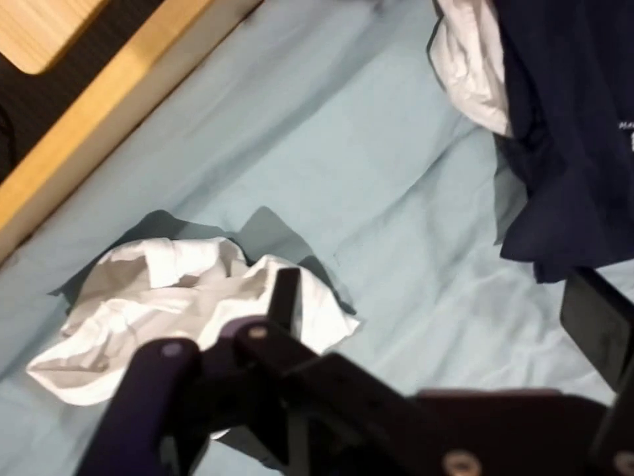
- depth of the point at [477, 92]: 39 cm
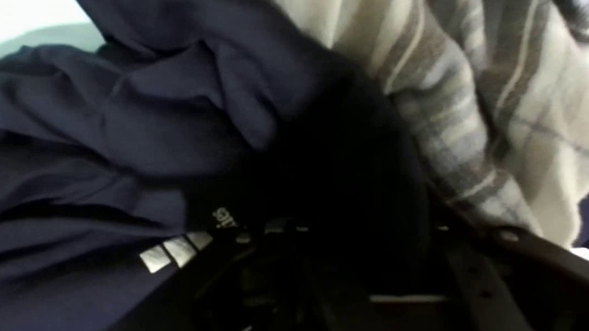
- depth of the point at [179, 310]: 9 cm
